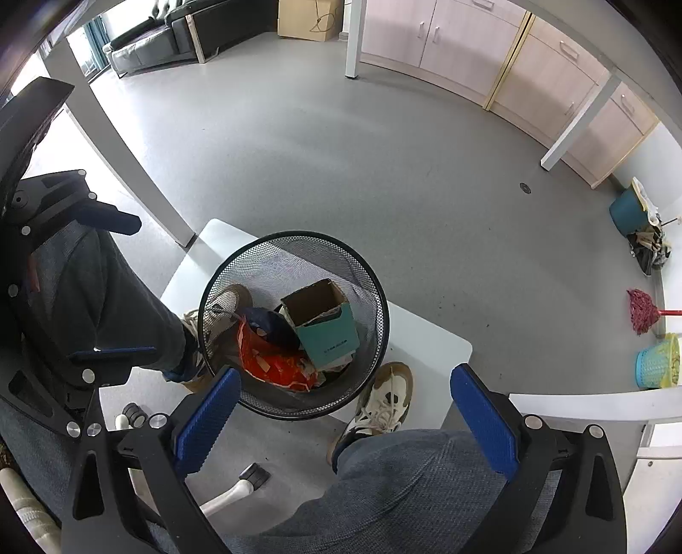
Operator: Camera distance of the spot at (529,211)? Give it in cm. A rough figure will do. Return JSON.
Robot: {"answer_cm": 67}
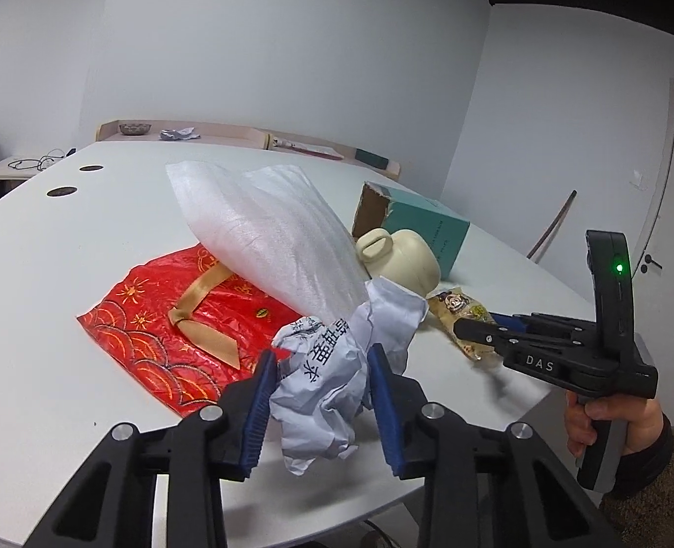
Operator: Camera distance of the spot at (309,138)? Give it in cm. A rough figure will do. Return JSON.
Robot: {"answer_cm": 165}
